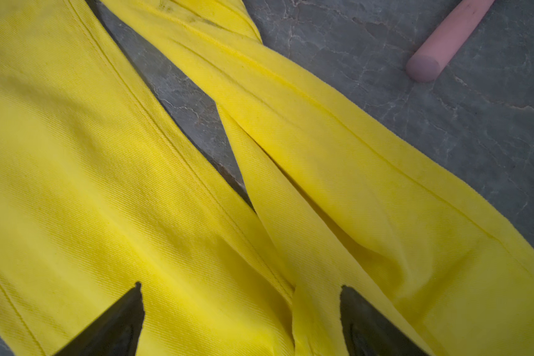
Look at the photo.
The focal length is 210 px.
Input: How much reach is still needed along the approach axis to get level with the pink handle at pixel 435,52? Roughly is fine.
Output: 14cm.
Input: Guess how far the yellow cloth at pixel 85,203 is from the lens. Roughly is fine.
Output: 17cm.
Input: Does reaching the yellow cloth at pixel 85,203 mean moving the hand left or right?
Output: Left.
Input: How far do the fingertips need to slide left or right to match up with the pink handle at pixel 435,52? Roughly is fine.
Output: Right 16cm.
Input: How much up or down, in tool terms, separates the jaws' aim from the pink handle at pixel 435,52? Roughly is fine.
Output: Up 10cm.
